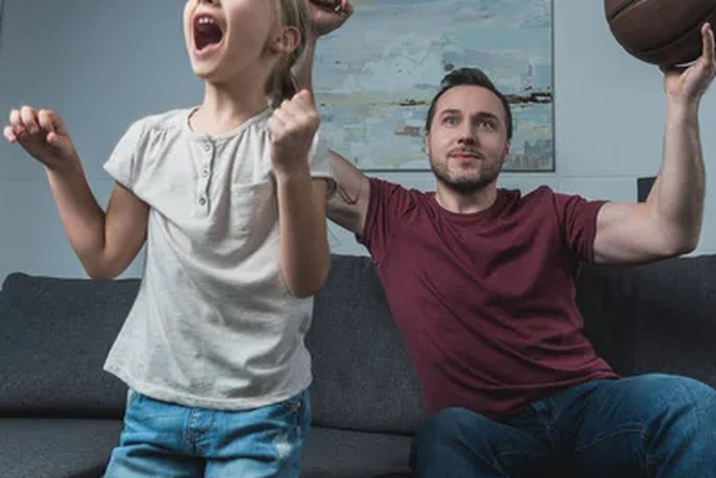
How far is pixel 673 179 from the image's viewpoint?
4.54ft

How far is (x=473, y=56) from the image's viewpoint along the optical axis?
2.22 metres

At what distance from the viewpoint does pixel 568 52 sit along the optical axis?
2181mm

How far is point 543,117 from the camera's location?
2171 mm

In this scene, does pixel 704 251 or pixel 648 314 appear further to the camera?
pixel 704 251

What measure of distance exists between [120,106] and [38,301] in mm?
775

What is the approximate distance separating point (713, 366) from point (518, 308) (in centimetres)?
52

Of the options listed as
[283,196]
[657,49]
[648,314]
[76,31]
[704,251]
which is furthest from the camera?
[76,31]

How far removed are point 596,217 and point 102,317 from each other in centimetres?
123

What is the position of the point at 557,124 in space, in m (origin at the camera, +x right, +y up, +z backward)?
(0.62, 0.35, -2.17)

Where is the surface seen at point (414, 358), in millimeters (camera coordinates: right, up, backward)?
(119, -249, -1506)

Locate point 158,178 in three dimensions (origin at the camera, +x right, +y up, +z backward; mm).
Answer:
(-275, 85, -1027)

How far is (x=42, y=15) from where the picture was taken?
8.30ft

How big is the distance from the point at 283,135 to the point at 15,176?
1996 mm

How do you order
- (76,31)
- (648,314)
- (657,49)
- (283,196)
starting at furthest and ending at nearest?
1. (76,31)
2. (648,314)
3. (657,49)
4. (283,196)

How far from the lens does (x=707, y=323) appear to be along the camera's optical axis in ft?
5.30

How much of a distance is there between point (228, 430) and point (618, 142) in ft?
5.31

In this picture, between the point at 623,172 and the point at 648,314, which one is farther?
the point at 623,172

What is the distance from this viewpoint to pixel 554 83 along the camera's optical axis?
7.16 ft

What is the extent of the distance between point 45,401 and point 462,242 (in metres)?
1.04

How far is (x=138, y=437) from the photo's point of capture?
38.4 inches

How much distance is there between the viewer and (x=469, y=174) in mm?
1615
